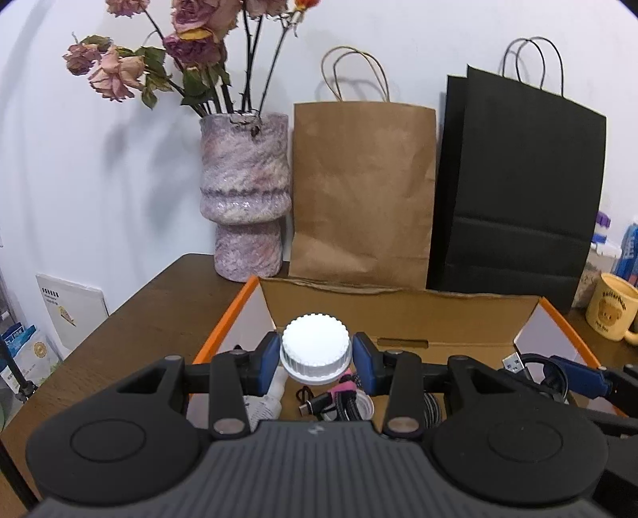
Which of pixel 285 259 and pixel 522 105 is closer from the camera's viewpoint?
pixel 522 105

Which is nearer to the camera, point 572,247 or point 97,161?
point 572,247

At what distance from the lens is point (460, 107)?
309 millimetres

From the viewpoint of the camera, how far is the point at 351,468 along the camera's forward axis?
0.151ft

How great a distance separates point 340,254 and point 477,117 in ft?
0.88

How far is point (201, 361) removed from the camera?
0.593 feet

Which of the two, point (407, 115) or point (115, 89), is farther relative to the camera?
point (407, 115)

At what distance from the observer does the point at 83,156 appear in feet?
1.65

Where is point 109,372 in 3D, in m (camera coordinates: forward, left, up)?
(0.240, 0.217, -0.111)

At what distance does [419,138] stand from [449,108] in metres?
0.07

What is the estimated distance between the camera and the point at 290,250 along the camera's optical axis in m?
0.49

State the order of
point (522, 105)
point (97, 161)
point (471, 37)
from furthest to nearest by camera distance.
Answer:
1. point (97, 161)
2. point (471, 37)
3. point (522, 105)

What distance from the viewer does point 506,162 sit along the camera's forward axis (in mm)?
306

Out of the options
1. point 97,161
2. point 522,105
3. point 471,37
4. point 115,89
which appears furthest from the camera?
point 97,161

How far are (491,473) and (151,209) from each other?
2.089 feet

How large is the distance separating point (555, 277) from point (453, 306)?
223 mm

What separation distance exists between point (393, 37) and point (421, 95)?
10.6 centimetres

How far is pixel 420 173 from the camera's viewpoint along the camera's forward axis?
0.38 meters

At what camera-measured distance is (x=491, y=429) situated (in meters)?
0.05

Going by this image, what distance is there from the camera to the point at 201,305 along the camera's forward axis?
0.37 meters

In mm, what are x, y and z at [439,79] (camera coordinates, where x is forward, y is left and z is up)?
(364, -187, 287)

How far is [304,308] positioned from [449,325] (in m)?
0.16

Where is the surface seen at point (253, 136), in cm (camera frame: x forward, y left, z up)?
(33.3, 7.8, 15.8)
